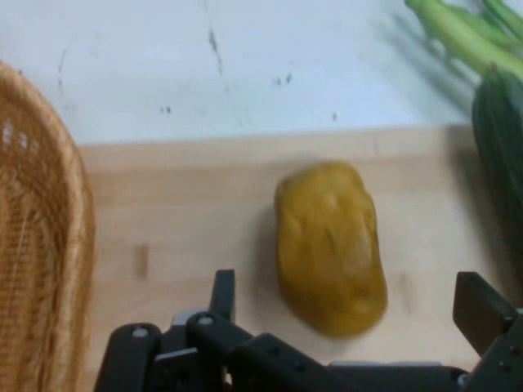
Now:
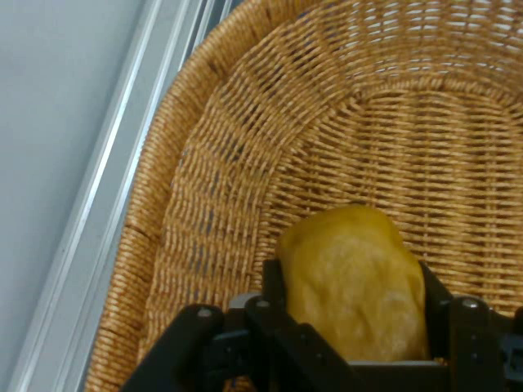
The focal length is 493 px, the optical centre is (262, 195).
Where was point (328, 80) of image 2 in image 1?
out of view
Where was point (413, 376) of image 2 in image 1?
on the gripper
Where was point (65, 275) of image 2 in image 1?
out of view
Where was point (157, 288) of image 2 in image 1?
out of view
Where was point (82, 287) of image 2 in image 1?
out of view
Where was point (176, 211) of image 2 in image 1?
out of view
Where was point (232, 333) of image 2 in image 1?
moved
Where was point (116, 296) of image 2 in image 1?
out of view
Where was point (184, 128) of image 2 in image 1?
out of view
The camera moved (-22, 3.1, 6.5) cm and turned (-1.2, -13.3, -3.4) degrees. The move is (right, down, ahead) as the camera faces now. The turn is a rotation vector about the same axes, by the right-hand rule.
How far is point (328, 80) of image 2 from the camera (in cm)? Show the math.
In image 1: out of view, so can't triangulate
Depth ≈ 28.1 cm
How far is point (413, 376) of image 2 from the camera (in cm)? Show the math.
In image 1: it moves with the camera, so can't triangulate
Depth ≈ 10.9 cm
